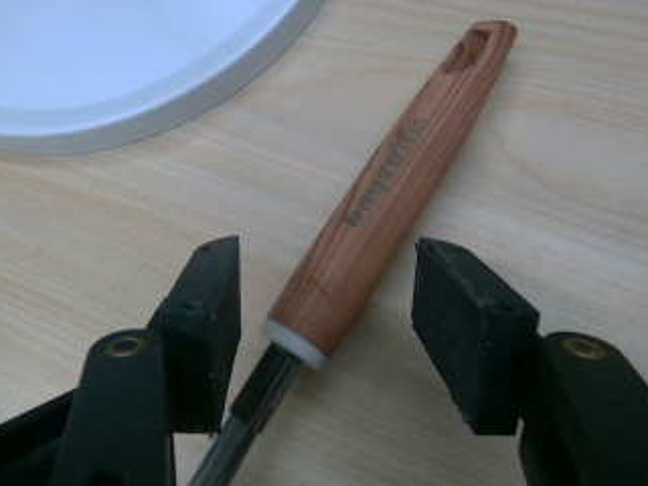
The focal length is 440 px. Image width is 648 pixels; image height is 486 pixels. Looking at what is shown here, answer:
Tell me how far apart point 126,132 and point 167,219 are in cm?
3.6

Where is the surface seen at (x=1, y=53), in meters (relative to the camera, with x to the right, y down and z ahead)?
(-0.129, -0.076, 0.164)

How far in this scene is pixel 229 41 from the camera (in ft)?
0.497

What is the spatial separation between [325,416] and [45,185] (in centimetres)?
12.8

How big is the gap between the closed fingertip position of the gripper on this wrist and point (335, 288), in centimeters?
0.4

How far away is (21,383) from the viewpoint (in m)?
0.131

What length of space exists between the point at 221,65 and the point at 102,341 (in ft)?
0.368

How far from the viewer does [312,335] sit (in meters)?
0.110

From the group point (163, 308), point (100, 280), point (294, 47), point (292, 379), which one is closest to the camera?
point (163, 308)

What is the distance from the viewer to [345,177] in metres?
0.144

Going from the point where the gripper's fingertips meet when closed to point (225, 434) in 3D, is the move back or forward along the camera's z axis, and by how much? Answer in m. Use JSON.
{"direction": "back", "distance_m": 0.021}

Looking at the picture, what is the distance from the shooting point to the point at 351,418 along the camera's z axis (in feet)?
0.394

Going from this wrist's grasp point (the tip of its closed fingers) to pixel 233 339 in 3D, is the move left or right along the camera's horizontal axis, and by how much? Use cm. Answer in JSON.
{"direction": "left", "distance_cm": 1.8}

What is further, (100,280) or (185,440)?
(100,280)

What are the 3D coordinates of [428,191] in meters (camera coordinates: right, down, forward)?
(0.029, -0.014, 0.124)

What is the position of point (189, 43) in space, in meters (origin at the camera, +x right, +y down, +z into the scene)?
(-0.048, -0.072, 0.154)

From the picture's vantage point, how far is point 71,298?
5.47 inches

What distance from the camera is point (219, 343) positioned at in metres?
0.074

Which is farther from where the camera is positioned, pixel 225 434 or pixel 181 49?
pixel 181 49

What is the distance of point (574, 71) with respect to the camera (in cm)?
14.8

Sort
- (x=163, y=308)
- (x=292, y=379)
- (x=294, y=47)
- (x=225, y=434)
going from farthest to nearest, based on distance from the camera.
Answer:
(x=294, y=47) > (x=292, y=379) > (x=225, y=434) > (x=163, y=308)

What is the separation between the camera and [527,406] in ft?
0.241

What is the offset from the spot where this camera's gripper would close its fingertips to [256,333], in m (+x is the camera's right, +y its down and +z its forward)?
(-0.020, 0.018, 0.017)

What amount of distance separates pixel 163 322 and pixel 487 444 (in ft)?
0.297

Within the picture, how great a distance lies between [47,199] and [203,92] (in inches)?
2.73

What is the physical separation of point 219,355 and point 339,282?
0.046 m

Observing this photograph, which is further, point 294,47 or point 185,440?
point 294,47
